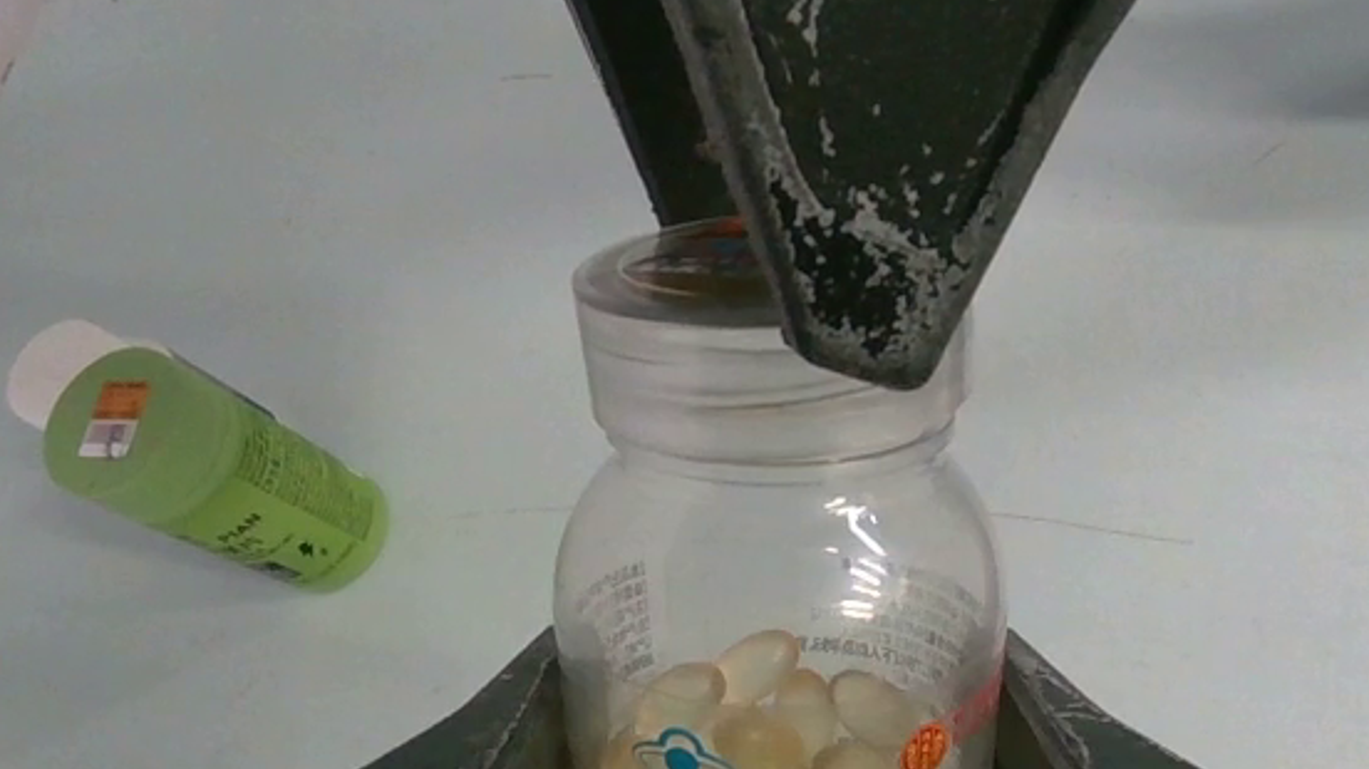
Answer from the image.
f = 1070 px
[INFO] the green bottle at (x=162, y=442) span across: 4.9 centimeters
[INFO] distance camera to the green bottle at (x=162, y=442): 31.3 centimeters
